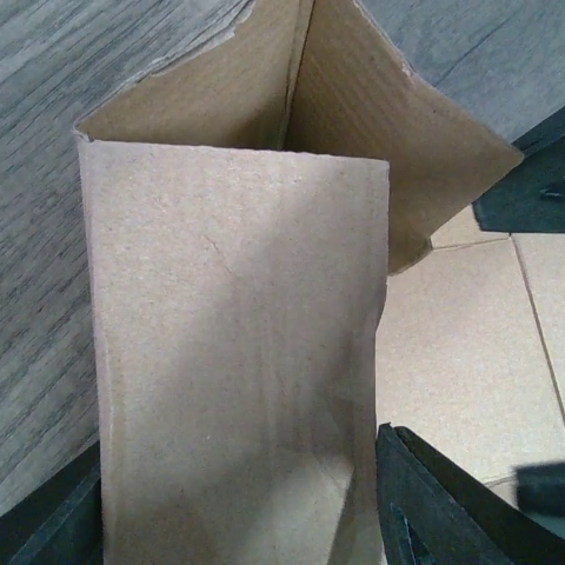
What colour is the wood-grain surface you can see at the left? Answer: The wood-grain surface is grey.
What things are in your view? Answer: An open cardboard box, more flat cardboard, a wood-grain surface and dark gripper parts.
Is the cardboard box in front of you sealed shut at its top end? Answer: No, the box's top end is open, with a flap sticking out.
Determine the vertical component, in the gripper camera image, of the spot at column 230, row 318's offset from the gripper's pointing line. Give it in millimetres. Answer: Up: 33 mm.
